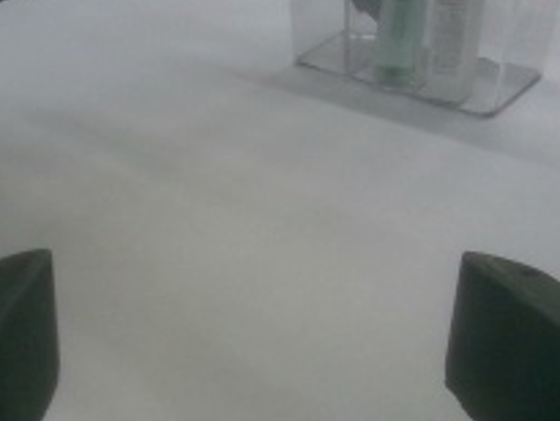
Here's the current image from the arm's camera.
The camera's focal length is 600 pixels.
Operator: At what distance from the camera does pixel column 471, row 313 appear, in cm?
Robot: 10.2
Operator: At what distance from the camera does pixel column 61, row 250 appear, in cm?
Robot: 25.0
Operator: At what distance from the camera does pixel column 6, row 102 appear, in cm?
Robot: 36.6
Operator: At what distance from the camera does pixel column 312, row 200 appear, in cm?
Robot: 26.6
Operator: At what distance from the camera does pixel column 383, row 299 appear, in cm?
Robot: 21.9
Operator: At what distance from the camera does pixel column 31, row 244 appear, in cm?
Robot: 25.3
